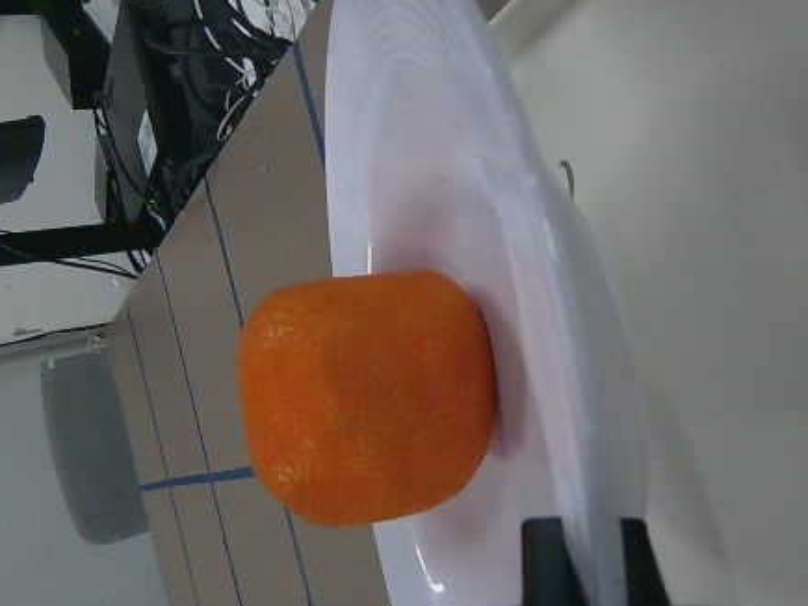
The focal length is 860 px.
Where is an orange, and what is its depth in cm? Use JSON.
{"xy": [364, 372], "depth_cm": 22.8}
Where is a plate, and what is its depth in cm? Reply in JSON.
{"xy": [439, 183], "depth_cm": 24.5}
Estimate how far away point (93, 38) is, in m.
1.226
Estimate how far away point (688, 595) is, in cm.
28.6
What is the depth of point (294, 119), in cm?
51.3
